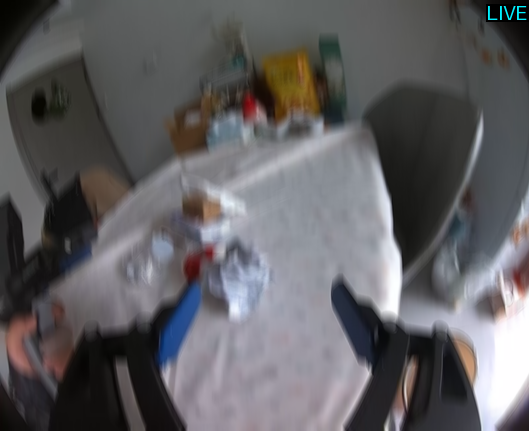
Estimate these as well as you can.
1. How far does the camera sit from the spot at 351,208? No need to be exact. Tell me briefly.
About 27 cm from the camera.
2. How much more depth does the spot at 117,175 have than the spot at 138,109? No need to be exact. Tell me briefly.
Depth difference is 39 cm.
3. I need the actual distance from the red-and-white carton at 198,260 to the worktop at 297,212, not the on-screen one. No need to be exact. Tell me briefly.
It comes to 15 cm.
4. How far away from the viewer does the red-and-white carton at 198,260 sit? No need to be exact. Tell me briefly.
The depth is 23 cm.
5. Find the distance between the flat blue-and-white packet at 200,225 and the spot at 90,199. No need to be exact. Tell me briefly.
72 cm
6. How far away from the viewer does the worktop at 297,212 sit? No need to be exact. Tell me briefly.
29 cm.
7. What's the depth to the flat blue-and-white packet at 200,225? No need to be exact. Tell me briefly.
Depth: 24 cm.
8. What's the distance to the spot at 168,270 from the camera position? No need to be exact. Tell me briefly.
The spot at 168,270 sits about 26 cm away.
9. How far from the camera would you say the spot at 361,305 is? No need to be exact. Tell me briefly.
The depth is 8 cm.
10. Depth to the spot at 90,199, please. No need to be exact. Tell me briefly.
I'd estimate 59 cm.
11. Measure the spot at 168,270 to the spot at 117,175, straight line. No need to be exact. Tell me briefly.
My estimate is 187 cm.
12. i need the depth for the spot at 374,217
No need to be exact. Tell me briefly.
It's 24 cm away.
